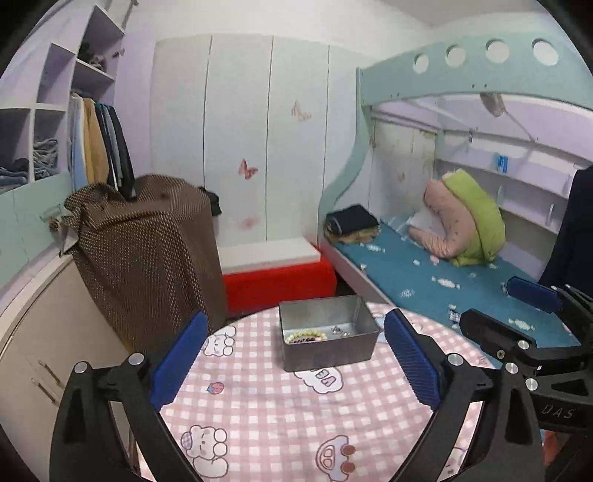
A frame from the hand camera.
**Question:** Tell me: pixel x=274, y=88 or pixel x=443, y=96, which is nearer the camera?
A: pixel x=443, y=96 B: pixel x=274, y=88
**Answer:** B

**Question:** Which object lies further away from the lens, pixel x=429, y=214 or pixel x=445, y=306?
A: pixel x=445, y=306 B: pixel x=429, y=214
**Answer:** B

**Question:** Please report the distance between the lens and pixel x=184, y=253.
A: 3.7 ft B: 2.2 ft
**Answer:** B

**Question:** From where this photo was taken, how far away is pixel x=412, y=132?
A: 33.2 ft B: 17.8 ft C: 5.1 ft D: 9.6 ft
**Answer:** C

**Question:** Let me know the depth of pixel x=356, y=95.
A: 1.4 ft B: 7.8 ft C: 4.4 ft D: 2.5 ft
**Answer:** C

